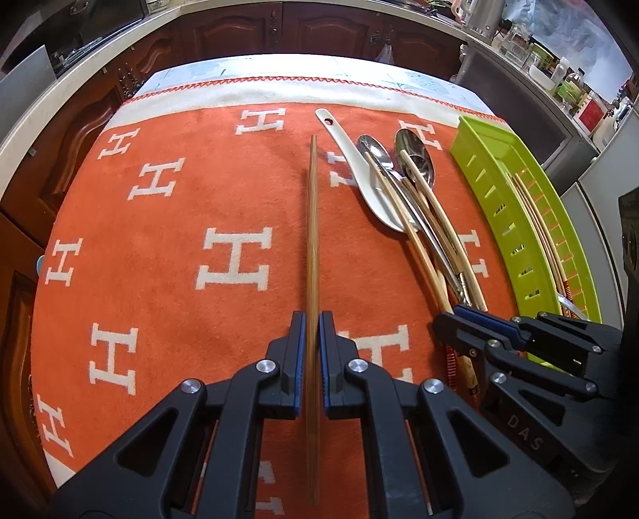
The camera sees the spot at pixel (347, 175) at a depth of 0.192 m.
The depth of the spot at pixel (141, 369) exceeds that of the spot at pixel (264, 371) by 0.036 m.
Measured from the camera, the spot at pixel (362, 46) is 0.663 m away.
